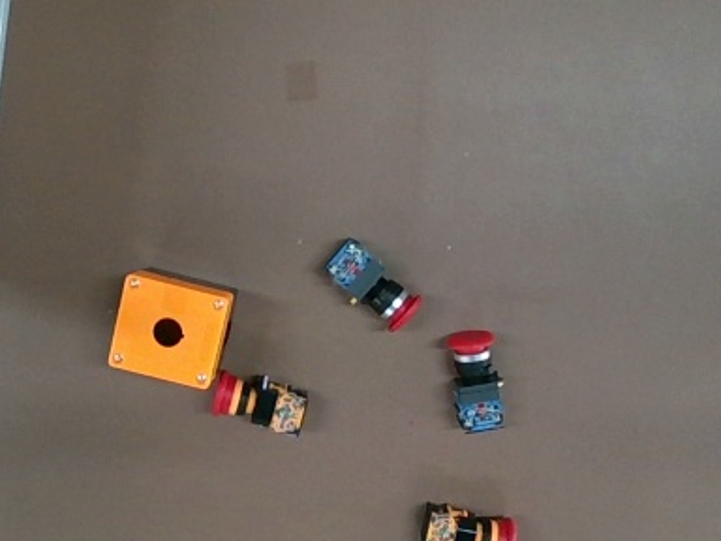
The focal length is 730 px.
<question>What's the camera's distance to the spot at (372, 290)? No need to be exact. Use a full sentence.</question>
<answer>The camera sees the spot at (372, 290) at a depth of 0.57 m.</answer>
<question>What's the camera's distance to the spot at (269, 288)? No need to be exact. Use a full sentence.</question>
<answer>The camera sees the spot at (269, 288) at a depth of 0.59 m.</answer>
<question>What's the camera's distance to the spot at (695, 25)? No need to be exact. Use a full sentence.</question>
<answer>The camera sees the spot at (695, 25) at a depth of 0.59 m.</answer>
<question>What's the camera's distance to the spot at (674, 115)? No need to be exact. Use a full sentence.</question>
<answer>The camera sees the spot at (674, 115) at a depth of 0.60 m.</answer>
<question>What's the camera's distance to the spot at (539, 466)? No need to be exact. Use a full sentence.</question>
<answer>The camera sees the spot at (539, 466) at a depth of 0.62 m.</answer>
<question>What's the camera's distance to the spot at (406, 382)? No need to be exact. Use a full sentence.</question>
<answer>The camera sees the spot at (406, 382) at a depth of 0.60 m.</answer>
